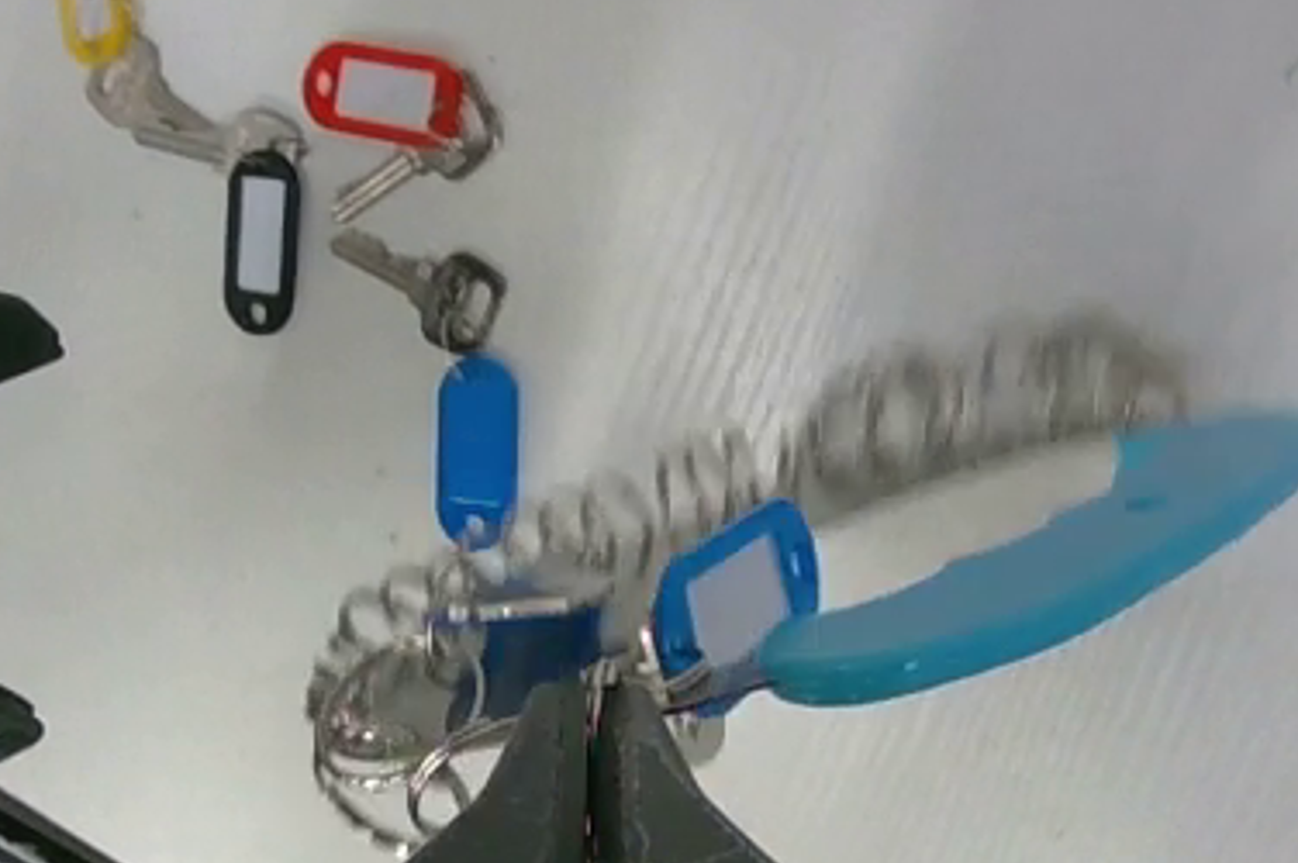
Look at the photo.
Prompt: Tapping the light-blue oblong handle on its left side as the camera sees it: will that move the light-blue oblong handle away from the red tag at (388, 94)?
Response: yes

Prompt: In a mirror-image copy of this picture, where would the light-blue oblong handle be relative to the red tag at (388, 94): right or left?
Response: left

